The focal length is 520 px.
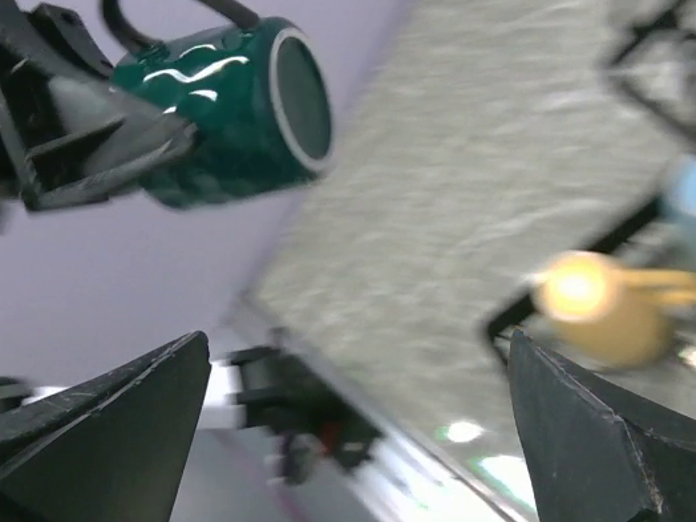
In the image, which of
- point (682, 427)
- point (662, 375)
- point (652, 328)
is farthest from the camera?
point (662, 375)

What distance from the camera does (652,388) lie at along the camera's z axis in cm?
42.8

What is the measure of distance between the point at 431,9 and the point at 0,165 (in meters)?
0.73

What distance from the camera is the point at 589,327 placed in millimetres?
372

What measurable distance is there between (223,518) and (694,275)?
2.159 feet

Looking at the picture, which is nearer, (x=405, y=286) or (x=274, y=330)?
(x=405, y=286)

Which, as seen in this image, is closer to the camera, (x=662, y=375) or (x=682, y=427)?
(x=682, y=427)

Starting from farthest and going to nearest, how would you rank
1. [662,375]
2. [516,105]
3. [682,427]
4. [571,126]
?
[516,105]
[571,126]
[662,375]
[682,427]

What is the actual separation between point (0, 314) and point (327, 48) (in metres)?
0.59

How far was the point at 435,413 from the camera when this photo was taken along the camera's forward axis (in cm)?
56.7

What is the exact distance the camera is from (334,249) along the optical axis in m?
0.78

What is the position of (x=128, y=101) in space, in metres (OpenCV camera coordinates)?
(-0.098, -0.071, 0.239)

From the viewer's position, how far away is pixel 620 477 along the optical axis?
76 millimetres

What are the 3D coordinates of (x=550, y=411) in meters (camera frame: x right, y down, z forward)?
(0.043, 0.032, 0.108)

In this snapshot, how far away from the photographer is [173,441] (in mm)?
124

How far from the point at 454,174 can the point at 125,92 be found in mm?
493

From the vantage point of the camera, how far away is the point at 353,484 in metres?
0.60

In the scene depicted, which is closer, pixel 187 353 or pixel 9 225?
pixel 187 353

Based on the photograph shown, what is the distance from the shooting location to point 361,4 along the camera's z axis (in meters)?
0.84

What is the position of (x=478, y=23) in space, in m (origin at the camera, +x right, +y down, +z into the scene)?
(0.187, -0.339, 0.745)

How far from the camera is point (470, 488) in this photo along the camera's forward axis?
50.7cm

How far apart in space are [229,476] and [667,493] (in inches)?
30.39
